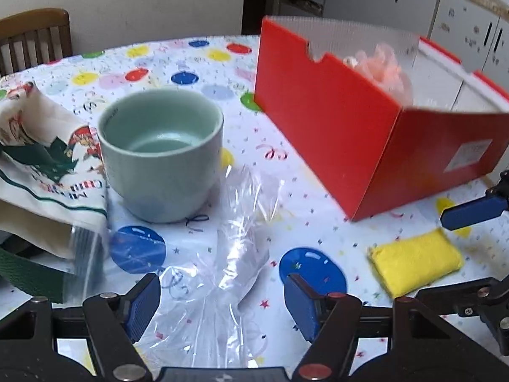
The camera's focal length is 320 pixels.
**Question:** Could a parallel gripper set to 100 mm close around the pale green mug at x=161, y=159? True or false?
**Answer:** true

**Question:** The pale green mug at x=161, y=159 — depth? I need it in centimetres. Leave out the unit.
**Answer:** 17.9

